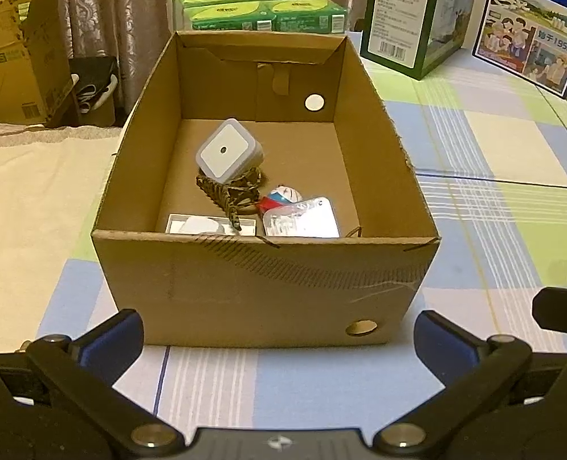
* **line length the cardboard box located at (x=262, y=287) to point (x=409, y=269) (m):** 0.095
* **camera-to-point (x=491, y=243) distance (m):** 0.433
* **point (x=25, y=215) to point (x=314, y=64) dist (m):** 0.670
